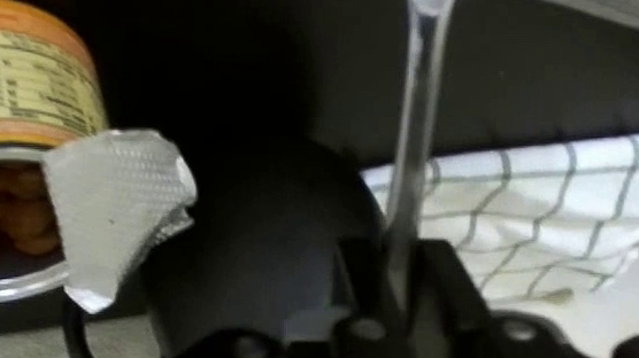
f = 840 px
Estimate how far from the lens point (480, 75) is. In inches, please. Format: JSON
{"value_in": 14.7}

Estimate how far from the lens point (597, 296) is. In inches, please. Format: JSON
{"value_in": 23.3}

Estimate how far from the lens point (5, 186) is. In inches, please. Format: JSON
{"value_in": 10.7}

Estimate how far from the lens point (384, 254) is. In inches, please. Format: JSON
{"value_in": 6.6}

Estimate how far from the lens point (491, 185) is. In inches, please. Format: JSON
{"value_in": 16.9}

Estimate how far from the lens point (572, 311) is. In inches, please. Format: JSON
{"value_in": 22.9}

